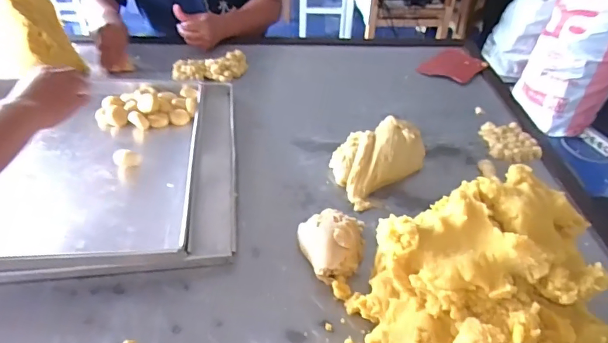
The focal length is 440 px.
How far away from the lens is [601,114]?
2.07 metres

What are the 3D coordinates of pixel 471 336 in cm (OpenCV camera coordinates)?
(17.0, 16.9, 44.4)

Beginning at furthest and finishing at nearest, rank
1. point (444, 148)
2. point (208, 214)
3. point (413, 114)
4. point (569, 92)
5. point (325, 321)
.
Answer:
point (569, 92)
point (413, 114)
point (444, 148)
point (208, 214)
point (325, 321)

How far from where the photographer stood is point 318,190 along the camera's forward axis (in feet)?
2.62

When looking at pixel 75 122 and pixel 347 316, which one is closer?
pixel 347 316

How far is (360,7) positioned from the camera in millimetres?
2550

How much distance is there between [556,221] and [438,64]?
0.69 meters

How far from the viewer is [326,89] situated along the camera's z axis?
3.481ft

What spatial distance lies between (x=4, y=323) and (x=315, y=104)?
710 millimetres

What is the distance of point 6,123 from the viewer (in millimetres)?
580

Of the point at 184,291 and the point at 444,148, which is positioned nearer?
the point at 184,291

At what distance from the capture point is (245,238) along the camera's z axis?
27.84 inches

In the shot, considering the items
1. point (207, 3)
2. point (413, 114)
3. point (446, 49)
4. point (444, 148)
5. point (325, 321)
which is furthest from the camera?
point (207, 3)

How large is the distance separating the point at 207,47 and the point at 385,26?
1488 mm

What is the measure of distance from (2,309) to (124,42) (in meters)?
0.73

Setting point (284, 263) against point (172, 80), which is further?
point (172, 80)

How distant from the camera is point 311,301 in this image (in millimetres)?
618

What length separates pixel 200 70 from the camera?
1.07 meters

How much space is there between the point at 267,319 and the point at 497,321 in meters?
0.29

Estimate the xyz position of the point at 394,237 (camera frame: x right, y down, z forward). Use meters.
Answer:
(0.106, 0.077, 0.514)

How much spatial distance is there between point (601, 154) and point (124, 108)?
6.811 ft

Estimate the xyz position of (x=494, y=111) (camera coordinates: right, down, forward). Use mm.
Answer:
(431, -134, 1003)

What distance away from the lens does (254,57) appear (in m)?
1.14
